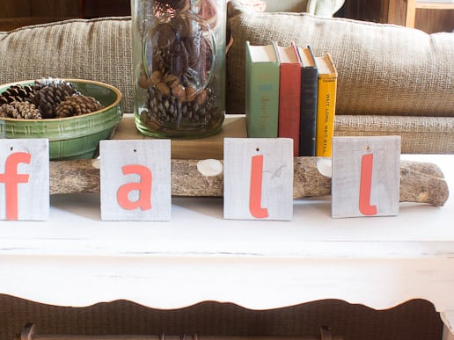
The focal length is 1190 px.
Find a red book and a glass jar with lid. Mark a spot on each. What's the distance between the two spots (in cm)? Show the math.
Red book: pixel (289, 95), depth ≈ 209.0 cm
Glass jar with lid: pixel (178, 39), depth ≈ 211.9 cm
Offset in the image plane ≈ 22.1 cm
Depth offset = 211.9 - 209.0 = 2.9 cm
Distance = sqrt(offset in the image plane^2 + depth offset^2) = sqrt(22.1^2 + 2.9^2) = 22.3 cm
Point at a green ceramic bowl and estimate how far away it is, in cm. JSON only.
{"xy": [54, 131], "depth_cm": 209.4}
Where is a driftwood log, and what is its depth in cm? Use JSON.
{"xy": [189, 183], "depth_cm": 204.2}
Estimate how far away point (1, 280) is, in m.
2.020
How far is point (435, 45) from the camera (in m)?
2.466
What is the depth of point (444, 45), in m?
2.464
